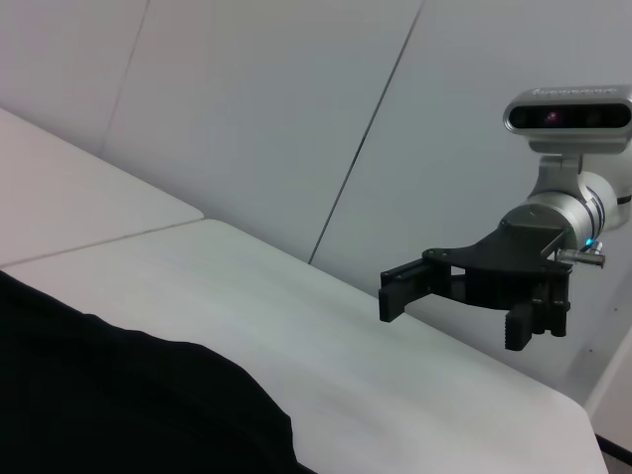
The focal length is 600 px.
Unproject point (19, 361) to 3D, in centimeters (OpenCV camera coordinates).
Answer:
(-20.0, 8.4, 40.9)

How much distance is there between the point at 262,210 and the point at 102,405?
559mm

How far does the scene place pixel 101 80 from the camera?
3.133ft

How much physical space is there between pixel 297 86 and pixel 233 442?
0.60 metres

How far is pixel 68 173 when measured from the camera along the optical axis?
82.6 cm

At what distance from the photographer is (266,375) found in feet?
1.76

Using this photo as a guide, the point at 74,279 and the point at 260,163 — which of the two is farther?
the point at 260,163

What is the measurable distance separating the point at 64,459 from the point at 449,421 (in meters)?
0.38

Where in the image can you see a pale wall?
[296, 98]

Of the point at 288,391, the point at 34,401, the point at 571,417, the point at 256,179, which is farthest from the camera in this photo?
the point at 256,179

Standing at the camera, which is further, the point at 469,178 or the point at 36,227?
the point at 469,178

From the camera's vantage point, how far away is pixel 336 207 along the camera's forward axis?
0.90 meters

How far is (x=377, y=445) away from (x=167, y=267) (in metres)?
0.30

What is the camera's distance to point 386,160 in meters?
0.87

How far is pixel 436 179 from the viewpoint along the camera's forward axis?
861 mm

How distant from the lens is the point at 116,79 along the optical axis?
0.95 meters

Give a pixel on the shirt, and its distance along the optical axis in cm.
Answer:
(117, 396), 40.8 cm

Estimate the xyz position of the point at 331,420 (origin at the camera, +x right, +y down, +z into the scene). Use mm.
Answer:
(13, 155, 511)

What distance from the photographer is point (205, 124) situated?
929 mm
